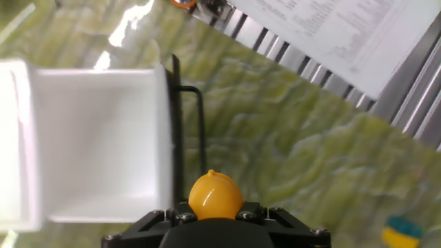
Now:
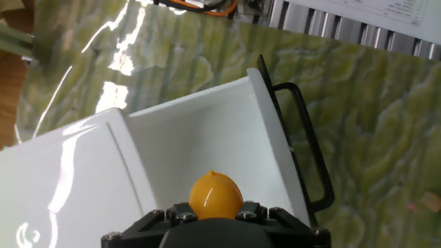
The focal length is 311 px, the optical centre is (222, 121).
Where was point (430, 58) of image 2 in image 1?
[357, 106]
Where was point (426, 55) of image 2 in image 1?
[355, 103]
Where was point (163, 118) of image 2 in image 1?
[81, 85]
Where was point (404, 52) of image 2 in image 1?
[336, 93]
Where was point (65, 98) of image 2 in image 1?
[17, 40]
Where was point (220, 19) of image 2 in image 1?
[181, 11]
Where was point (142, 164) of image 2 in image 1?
[31, 118]
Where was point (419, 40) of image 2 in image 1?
[352, 88]
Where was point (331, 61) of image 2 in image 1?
[268, 81]
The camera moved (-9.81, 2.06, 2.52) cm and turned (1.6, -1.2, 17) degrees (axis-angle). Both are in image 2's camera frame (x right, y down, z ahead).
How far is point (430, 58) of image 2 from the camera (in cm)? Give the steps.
In image 1: (357, 106)
Lens distortion: small
Without the rotation = (357, 106) rotated by (-1.6, 1.2, -17) degrees = (355, 74)
Shift in x = 355 − 430 = -75 px
Pixels from centre = 355 − 222 = 133 px
Depth = (focal length × move right − pixels from centre × move ahead) ÷ shift = (311 × (-9.81) − 133 × 2.52) ÷ (-75) = (-3050.91 − 335.16) ÷ (-75) = -3386.07 ÷ (-75) = 45.1 cm
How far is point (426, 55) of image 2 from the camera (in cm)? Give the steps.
In image 1: (355, 103)
Lens distortion: small
Without the rotation = (355, 103) rotated by (-1.6, 1.2, -17) degrees = (352, 72)
Shift in x = 352 − 426 = -74 px
Pixels from centre = 352 − 222 = 130 px
Depth = (focal length × move right − pixels from centre × move ahead) ÷ shift = (311 × (-9.81) − 130 × 2.52) ÷ (-74) = (-3050.91 − 327.6) ÷ (-74) = -3378.51 ÷ (-74) = 45.7 cm
